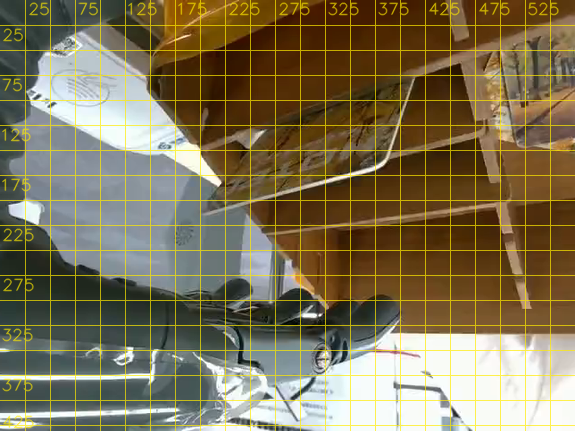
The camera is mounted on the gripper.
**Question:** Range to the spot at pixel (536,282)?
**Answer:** About 17.6 centimetres

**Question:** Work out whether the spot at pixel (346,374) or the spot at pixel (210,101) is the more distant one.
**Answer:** The spot at pixel (346,374)

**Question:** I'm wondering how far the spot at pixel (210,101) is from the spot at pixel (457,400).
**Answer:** About 58.9 centimetres

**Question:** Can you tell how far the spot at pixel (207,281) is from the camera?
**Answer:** About 129.0 centimetres

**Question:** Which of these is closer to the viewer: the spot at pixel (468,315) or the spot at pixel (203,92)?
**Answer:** The spot at pixel (203,92)

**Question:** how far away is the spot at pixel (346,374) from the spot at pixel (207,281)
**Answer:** About 349.3 centimetres

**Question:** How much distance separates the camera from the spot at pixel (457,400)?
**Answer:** About 56.2 centimetres

